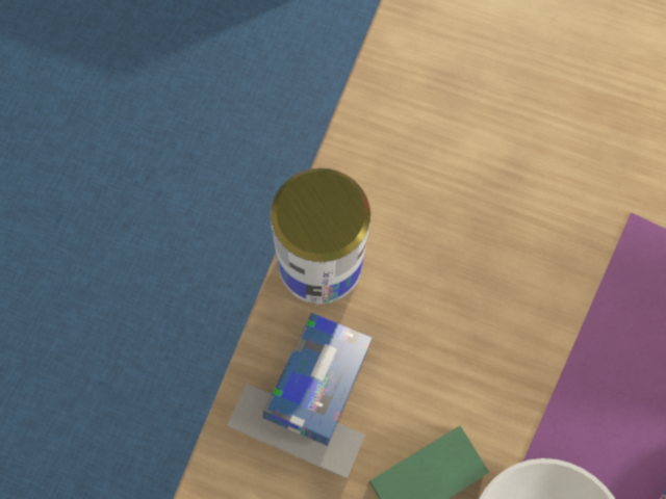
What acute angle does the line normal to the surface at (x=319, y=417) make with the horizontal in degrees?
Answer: 71
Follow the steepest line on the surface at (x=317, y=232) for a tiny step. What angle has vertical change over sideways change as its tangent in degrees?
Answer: 0
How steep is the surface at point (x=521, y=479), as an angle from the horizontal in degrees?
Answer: 46
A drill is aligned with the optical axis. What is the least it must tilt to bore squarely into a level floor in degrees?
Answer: 18
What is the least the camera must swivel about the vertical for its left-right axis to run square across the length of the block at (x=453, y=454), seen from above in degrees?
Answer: 56
